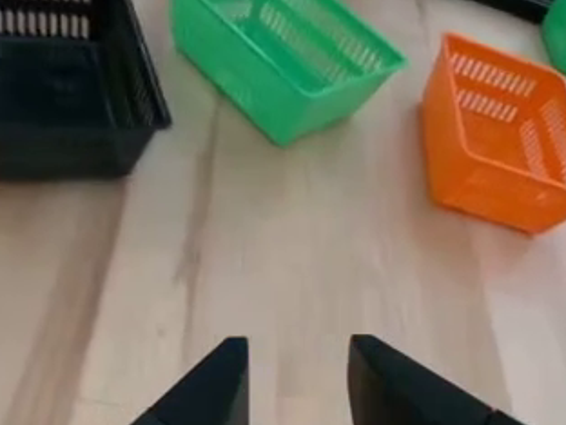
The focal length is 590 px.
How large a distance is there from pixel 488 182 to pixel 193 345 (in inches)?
8.93

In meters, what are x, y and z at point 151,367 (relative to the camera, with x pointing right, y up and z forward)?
(-0.062, -0.073, 0.270)

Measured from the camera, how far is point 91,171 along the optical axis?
325 millimetres

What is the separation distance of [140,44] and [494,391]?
281 mm

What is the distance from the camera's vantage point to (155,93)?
12.54 inches

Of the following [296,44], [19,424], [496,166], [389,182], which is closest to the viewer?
[19,424]

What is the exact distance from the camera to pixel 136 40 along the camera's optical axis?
1.129ft

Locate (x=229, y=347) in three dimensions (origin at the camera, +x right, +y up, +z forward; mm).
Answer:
(-9, -23, 97)

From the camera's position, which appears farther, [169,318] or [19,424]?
[169,318]

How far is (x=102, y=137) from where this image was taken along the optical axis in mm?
298

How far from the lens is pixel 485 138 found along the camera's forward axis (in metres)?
0.505

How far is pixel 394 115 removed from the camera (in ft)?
1.583

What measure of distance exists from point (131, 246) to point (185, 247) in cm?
3.0

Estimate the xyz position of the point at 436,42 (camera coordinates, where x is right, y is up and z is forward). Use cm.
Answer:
(14.5, 16.1, 59.1)

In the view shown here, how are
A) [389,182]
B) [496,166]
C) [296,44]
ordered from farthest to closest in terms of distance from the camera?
[296,44] > [389,182] > [496,166]

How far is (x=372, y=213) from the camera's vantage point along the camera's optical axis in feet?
1.302

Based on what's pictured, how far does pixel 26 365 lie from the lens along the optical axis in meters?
0.250

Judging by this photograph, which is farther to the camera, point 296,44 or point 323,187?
point 296,44

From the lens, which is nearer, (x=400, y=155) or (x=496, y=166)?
(x=496, y=166)

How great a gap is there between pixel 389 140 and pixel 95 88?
217 mm

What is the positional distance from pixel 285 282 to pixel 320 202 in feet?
0.243

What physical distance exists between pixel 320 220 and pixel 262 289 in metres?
0.073

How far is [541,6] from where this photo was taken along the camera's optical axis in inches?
27.32
